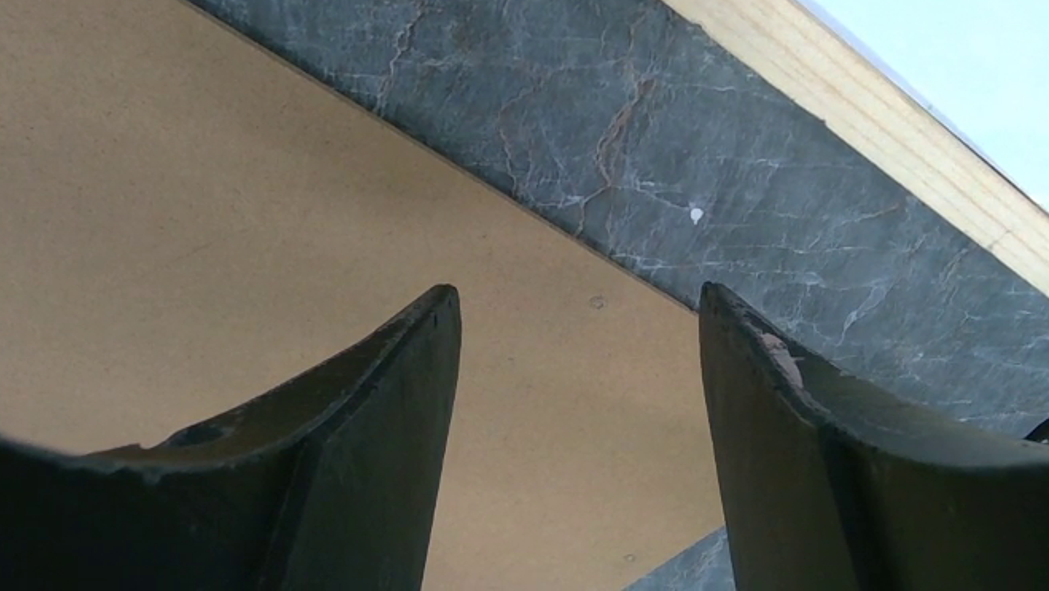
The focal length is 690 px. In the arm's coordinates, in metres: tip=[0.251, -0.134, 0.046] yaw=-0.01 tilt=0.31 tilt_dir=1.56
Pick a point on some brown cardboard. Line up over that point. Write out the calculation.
Brown cardboard: pixel (179, 223)
Going straight down, the gripper lands at: (577, 202)
Offset right in the image: about -0.106 m
Offset up in the image: about -0.004 m
Image right, in the arm's axes = (cos(yaw), sin(yaw)) = (cos(-0.01), sin(-0.01)) = (1.000, -0.010)
Image up, in the arm's axes = (-sin(yaw), cos(yaw)) = (0.010, 1.000)
Move = offset right * image right + offset up * image up = -0.106 * (1.000, -0.010) + (-0.004) * (0.010, 1.000) = (-0.106, -0.003) m
New position = tip + move = (0.251, -0.134) + (-0.106, -0.003) = (0.145, -0.137) m
Length of the move = sqrt((-0.106)^2 + (-0.003)^2) = 0.106 m
Lined up before moving (within 0.02 m)? 0.106 >= 0.02, so no
